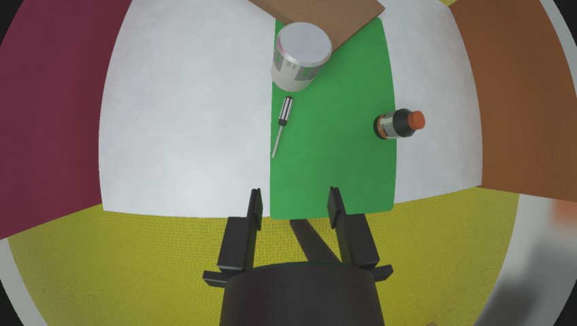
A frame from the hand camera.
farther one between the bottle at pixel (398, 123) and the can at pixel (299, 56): bottle
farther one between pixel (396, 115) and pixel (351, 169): pixel (351, 169)
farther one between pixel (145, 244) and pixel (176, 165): pixel (145, 244)
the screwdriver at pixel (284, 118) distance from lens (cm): 31
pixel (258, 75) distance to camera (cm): 31
